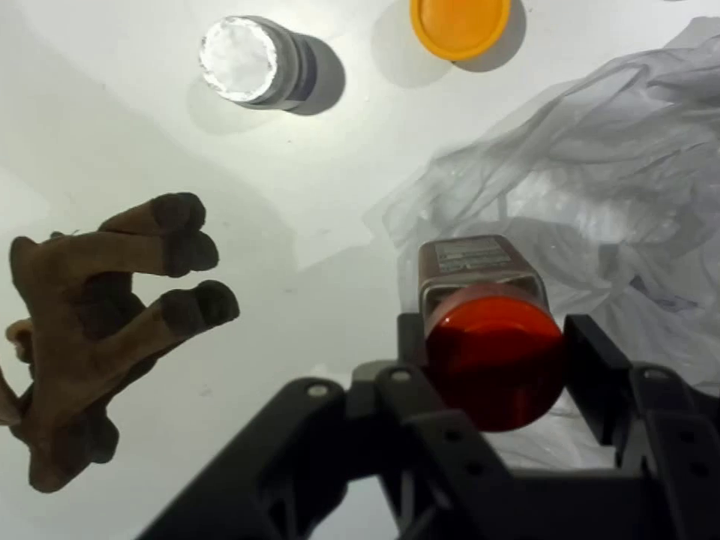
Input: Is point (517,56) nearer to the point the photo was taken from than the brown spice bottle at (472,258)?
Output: no
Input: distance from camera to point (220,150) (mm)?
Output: 374 mm, roughly.
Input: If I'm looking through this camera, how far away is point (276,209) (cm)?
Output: Roughly 38.0 cm from the viewpoint.
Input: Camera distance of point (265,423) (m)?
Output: 0.108 m from the camera.
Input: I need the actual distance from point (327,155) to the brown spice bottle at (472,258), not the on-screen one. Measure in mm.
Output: I get 186 mm.
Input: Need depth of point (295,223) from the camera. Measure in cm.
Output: Estimated at 38.1 cm.
